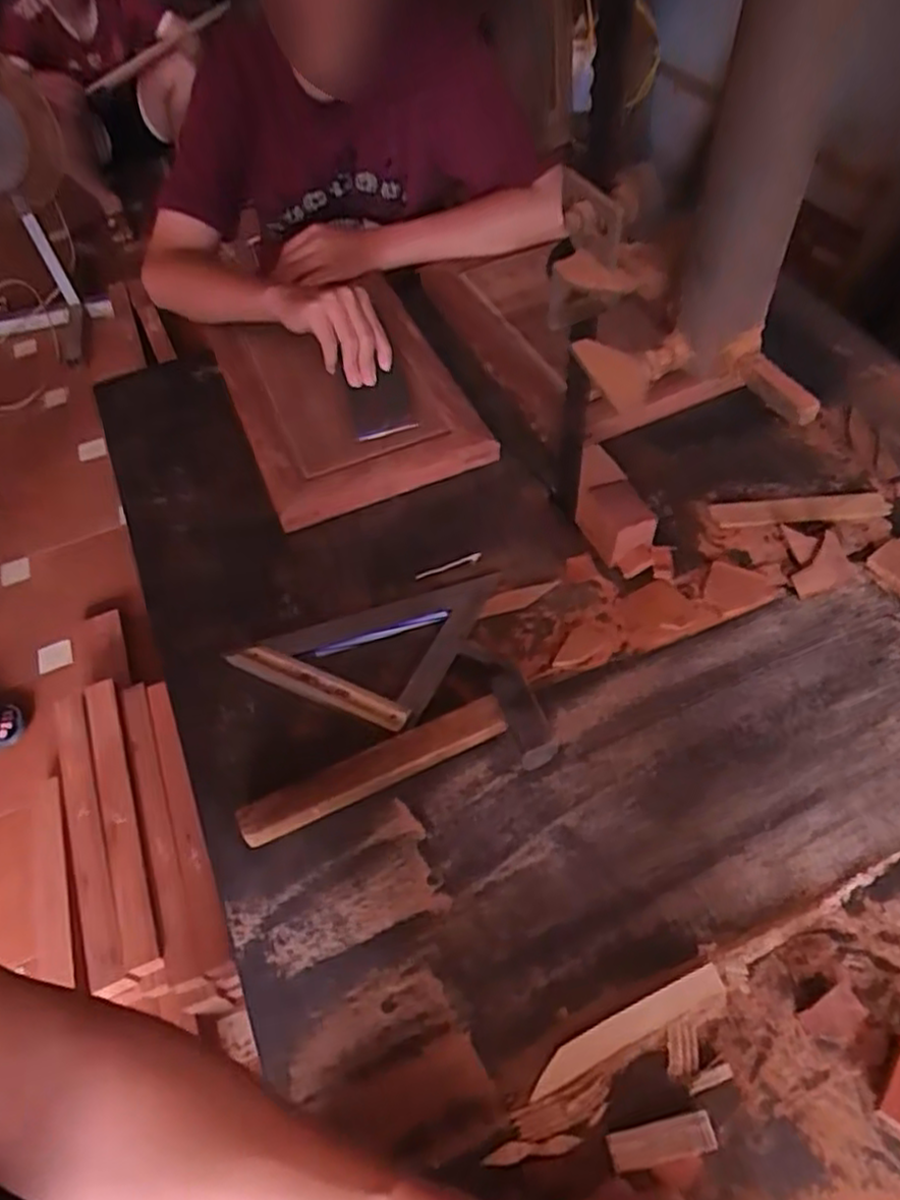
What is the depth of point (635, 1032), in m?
0.482
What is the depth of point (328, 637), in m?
0.669
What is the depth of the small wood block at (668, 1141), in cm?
44.0
